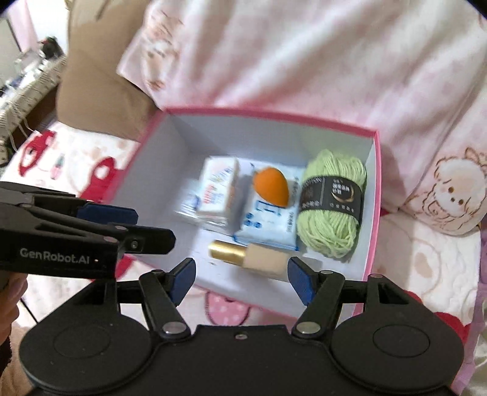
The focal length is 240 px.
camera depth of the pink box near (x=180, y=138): 0.313 m.
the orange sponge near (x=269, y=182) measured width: 0.035 m.
